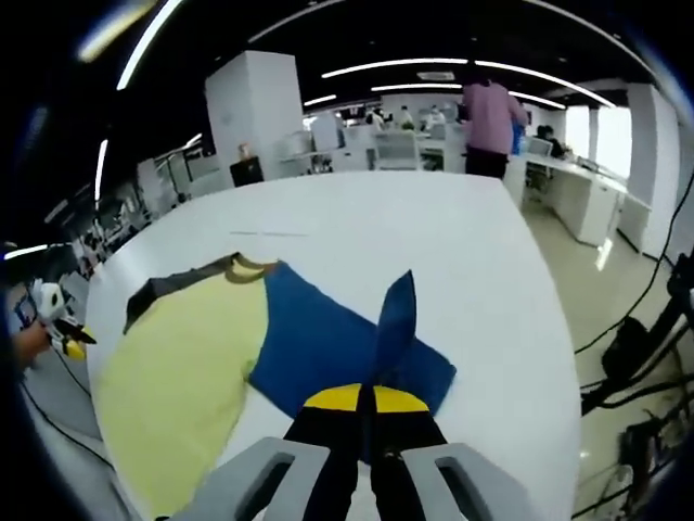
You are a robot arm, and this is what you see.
Comparing the surface at (411, 202) and the surface at (307, 331), the more distant object is the surface at (411, 202).
The surface at (215, 224) is more remote from the camera than the surface at (470, 338) by 46.5 centimetres.
From the lens, the surface at (170, 251) is about 57.4 centimetres away.
The camera is separated from the surface at (291, 341) by 24.2 centimetres.
Looking through the camera, the surface at (231, 172) is about 239.0 centimetres away.
